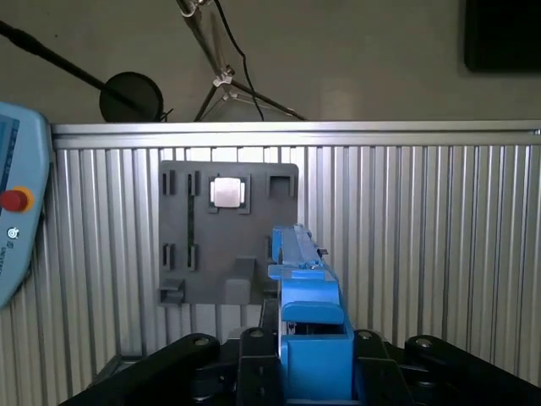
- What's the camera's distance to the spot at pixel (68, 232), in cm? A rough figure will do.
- 50 centimeters.
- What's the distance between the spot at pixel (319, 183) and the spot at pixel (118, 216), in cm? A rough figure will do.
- 31 centimeters.
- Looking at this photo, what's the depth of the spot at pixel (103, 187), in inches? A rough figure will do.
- 19 inches.
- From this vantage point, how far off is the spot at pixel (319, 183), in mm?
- 501 millimeters.
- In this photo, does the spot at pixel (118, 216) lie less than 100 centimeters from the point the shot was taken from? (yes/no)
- Yes.
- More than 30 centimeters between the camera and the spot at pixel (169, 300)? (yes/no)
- Yes.
